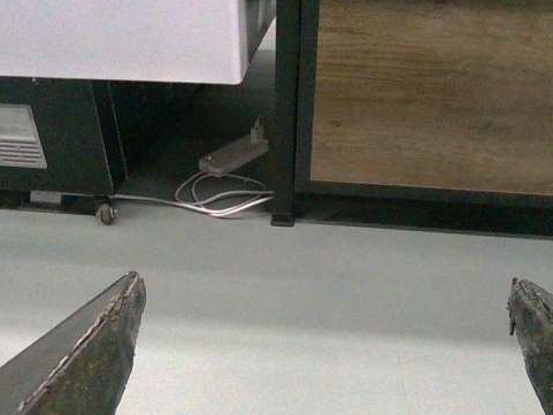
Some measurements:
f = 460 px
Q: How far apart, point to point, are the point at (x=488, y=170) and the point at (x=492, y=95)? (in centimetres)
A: Somewhere around 16.0 cm.
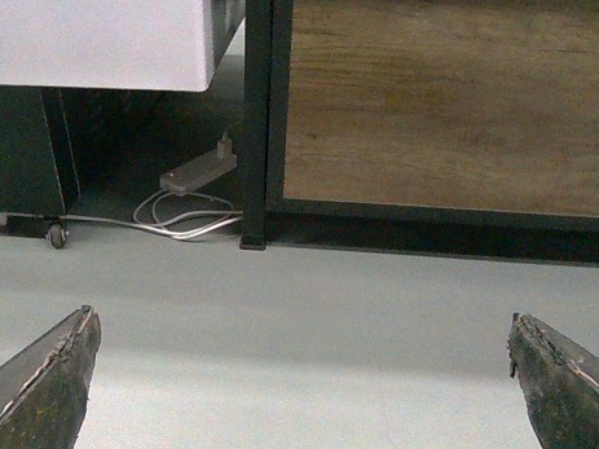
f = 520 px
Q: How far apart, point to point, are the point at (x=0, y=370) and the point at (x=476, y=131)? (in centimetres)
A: Somewhere around 90.9 cm.
